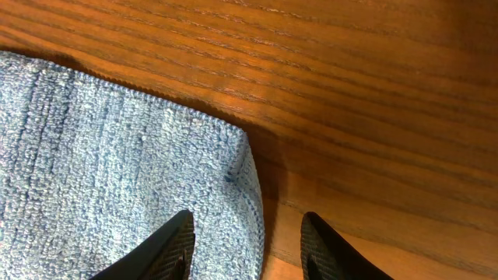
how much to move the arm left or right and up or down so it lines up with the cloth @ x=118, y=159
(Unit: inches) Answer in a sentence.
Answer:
Correction is 2.5 in to the left and 0.4 in up.
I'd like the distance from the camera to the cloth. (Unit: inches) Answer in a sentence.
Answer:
Its depth is about 4.9 in.
